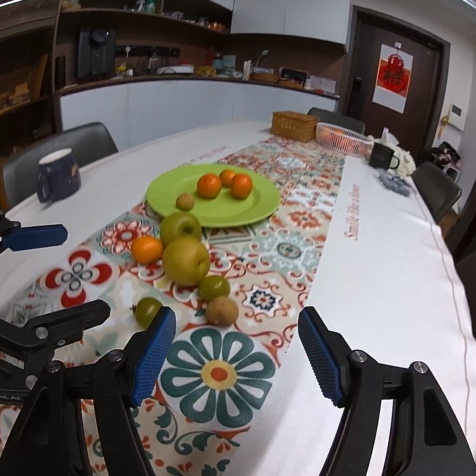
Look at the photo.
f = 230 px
If a vertical crop line were drawn between the black mug at (383, 156) and the small brown fruit at (185, 202), which side, right or left, should you keep to retain the black mug at (383, 156)? Answer in JSON. -> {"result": "right"}
Which direction would be a mistaken instruction for sliding from the dark blue mug at (58, 174) over to the small brown fruit at (185, 202) in this image, left or right? Answer in JSON. -> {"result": "left"}
Facing the camera, which way do I nudge the dark blue mug at (58, 174) so it gets nearer the lone green fruit at (148, 311), my right or left? Answer in JSON. -> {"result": "left"}
Which of the small brown fruit at (185, 202) or the small green fruit at (215, 288) has the larger y coordinate if y increases downward in the image? Answer in JSON. -> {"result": "the small green fruit"}
